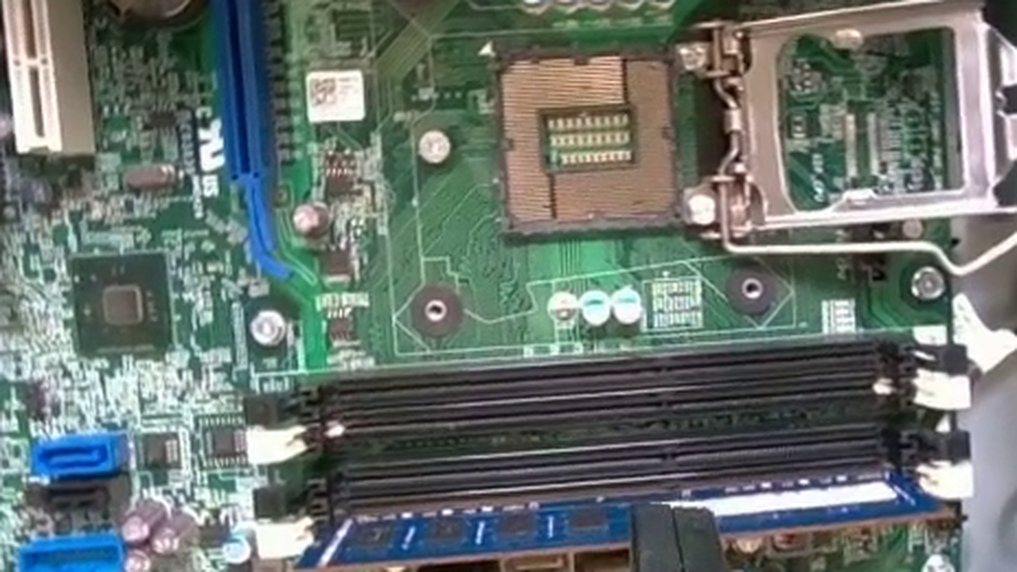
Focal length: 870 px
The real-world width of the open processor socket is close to 3.9 cm.
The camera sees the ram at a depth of 18.7 cm.
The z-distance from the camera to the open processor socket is 20.2 cm.
